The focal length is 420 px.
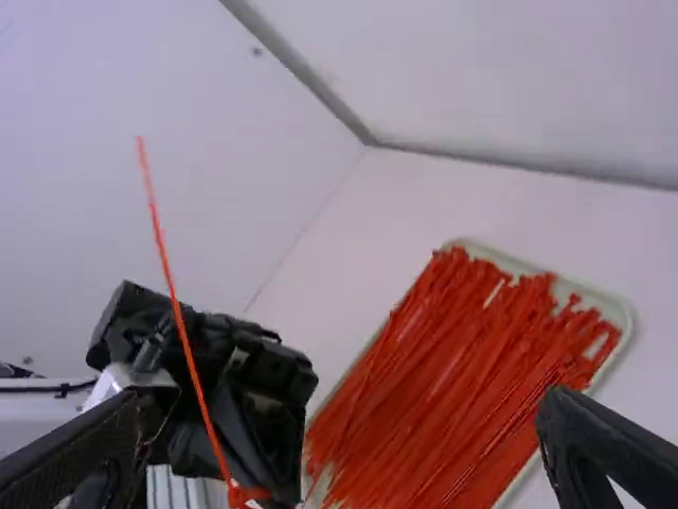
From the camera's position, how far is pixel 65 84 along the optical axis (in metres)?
0.686

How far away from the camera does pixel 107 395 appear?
0.751 ft

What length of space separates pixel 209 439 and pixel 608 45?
42.9 centimetres

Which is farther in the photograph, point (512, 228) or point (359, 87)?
point (359, 87)

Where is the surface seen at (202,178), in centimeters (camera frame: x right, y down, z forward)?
(-27.2, -16.0, 82.0)

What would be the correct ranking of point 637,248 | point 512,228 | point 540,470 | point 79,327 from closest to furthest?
point 540,470, point 637,248, point 512,228, point 79,327

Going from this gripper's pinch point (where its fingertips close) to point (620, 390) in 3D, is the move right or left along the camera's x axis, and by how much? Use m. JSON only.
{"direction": "right", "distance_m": 0.234}

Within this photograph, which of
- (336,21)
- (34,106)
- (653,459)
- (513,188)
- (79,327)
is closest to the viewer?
(653,459)

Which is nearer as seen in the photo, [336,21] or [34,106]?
[336,21]

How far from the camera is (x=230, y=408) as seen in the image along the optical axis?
251mm

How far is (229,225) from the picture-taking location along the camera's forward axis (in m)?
0.868

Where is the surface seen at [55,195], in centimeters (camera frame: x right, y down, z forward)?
(-50.3, -11.3, 72.7)

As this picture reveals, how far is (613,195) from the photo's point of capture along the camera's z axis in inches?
17.63

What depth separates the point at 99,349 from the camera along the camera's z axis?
309mm

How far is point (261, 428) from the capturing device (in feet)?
0.883

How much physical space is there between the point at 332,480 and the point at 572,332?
32.4cm

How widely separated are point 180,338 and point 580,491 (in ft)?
0.860

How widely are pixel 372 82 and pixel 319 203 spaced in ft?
0.999

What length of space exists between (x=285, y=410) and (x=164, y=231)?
64.4 centimetres

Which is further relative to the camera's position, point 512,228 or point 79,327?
point 79,327

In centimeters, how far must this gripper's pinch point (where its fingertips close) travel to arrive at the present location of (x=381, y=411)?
43.6

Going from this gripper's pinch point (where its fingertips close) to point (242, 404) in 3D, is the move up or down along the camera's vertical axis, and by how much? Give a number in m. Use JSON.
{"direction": "down", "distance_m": 0.055}

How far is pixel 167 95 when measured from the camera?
2.471 feet

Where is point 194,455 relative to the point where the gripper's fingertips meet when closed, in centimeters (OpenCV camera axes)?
(-9.1, 8.7, 16.2)

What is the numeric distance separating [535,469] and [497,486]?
0.037 meters

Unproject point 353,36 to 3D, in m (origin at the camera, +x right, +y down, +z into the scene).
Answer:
(0.020, -0.335, 0.622)

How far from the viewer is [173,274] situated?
2.789 ft
